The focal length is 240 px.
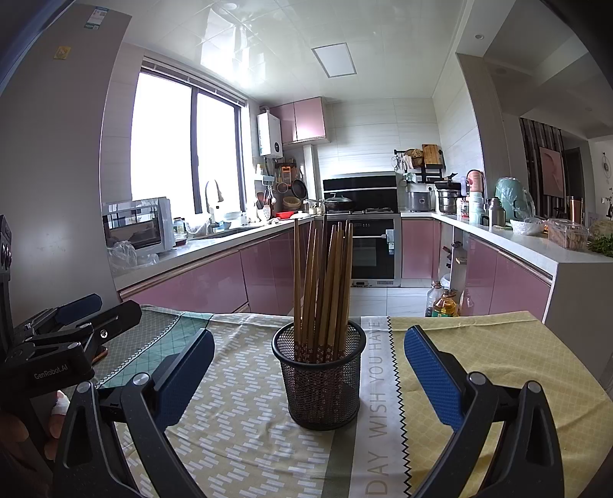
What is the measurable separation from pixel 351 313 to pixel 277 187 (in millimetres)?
1728

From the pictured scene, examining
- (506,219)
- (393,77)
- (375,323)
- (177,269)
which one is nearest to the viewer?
(375,323)

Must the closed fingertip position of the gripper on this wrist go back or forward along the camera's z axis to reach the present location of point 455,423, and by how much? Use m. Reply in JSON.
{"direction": "back", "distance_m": 0.073}

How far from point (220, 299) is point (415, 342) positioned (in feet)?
3.60

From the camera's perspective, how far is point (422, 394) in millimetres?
227

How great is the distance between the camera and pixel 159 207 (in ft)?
2.80

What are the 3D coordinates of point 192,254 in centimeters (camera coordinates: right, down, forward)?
(-48.3, -4.6, 90.4)

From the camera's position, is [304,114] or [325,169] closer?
[304,114]

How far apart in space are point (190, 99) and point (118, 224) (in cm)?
155.1

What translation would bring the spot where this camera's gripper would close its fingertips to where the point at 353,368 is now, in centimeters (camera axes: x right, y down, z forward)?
(3.9, 5.7, 6.6)

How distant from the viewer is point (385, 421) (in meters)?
0.20

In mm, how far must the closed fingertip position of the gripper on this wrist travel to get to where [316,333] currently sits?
123

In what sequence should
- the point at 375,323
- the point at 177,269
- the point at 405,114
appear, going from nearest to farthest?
the point at 375,323 → the point at 177,269 → the point at 405,114

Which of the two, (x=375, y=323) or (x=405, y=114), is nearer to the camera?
(x=375, y=323)

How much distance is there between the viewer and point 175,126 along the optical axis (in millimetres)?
1419

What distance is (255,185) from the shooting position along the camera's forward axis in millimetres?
2404

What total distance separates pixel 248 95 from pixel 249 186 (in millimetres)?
1107

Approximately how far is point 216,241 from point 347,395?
3.665ft

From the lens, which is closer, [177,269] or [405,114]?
[177,269]

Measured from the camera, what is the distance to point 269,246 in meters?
1.60

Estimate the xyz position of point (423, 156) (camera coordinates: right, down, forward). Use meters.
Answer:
(1.384, -1.312, 2.367)

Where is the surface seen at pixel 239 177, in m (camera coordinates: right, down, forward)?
(-0.753, -0.956, 2.378)

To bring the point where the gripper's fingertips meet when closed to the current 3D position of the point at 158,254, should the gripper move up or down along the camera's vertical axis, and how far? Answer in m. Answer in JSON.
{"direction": "up", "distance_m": 0.084}

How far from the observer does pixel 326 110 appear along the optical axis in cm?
261.2

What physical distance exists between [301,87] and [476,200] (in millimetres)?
2113

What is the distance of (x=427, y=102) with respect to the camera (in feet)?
7.11

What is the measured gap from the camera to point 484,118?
1.14 m
